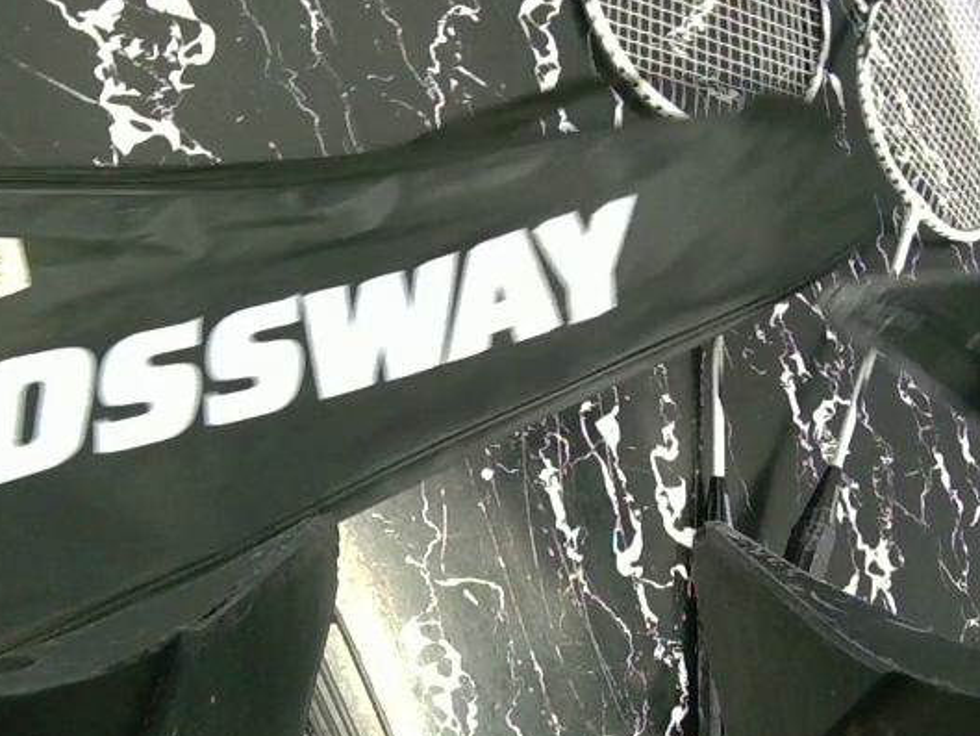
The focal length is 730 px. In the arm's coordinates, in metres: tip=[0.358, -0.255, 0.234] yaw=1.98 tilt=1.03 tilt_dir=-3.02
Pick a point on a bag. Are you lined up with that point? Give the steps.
Bag: at (193, 360)
Where the gripper would land if it went straight down: (318, 522)
Offset right in the image ≈ -0.060 m
Offset up in the image ≈ 0.067 m
Image right, in the arm's axes = (cos(yaw), sin(yaw)) = (cos(1.98), sin(1.98)) = (-0.398, 0.917)
Image up, in the arm's axes = (-sin(yaw), cos(yaw)) = (-0.917, -0.398)
Move = offset right × image right + offset up × image up = -0.060 × (-0.398, 0.917) + 0.067 × (-0.917, -0.398) = (-0.038, -0.082) m
Goal = tip + move = (0.358, -0.255) + (-0.038, -0.082) = (0.320, -0.337) m
Length of the move = √((-0.038)² + (-0.082)²) = 0.090 m
Lined up (within 0.02 m)? 0.090 ≥ 0.02, so no
